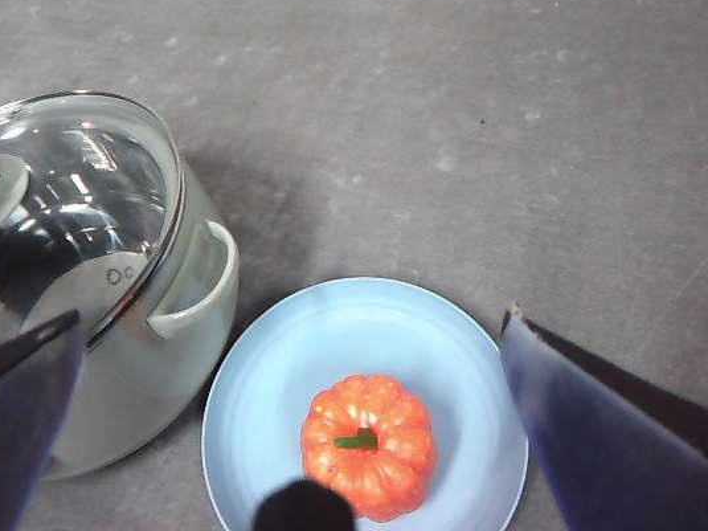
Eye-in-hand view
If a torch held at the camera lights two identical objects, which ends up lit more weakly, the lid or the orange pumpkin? the lid
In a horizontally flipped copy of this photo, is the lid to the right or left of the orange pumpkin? right
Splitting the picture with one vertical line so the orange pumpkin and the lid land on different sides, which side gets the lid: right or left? left
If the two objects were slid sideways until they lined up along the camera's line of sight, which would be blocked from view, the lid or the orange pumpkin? the lid
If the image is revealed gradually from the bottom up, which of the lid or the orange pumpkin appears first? the orange pumpkin
